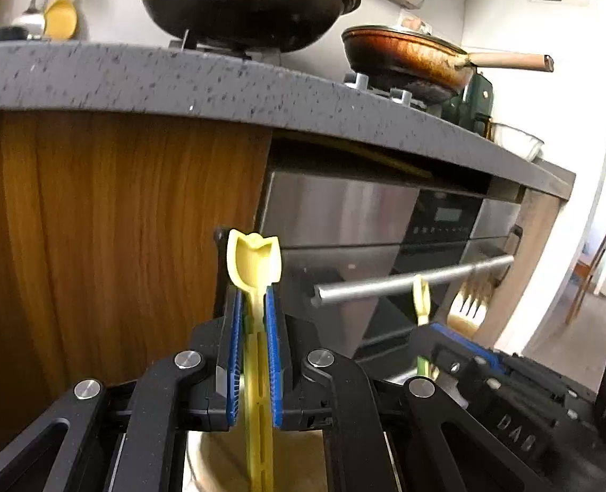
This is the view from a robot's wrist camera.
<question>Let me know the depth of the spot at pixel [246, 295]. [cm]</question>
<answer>Approx. 12.0 cm</answer>
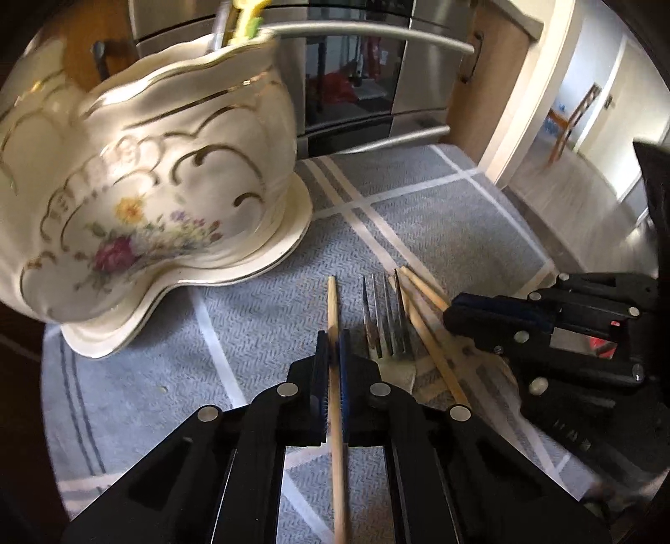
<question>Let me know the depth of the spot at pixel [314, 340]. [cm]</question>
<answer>Approx. 12.9 cm</answer>
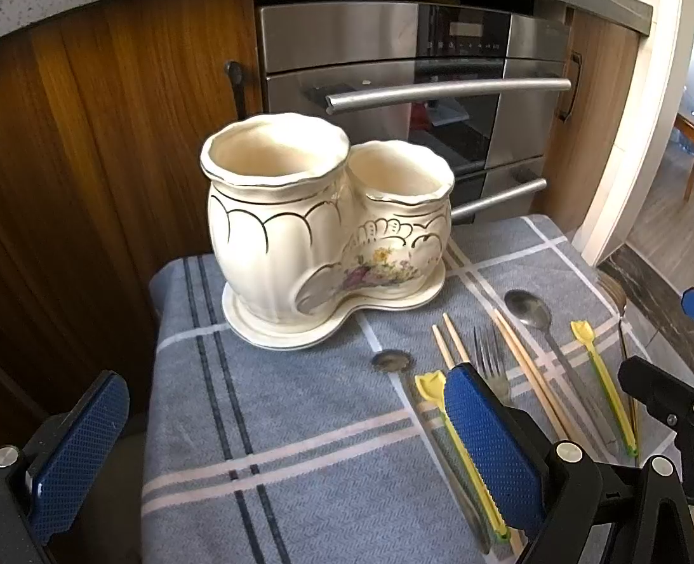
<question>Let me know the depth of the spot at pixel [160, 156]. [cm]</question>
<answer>Approx. 35.6 cm</answer>
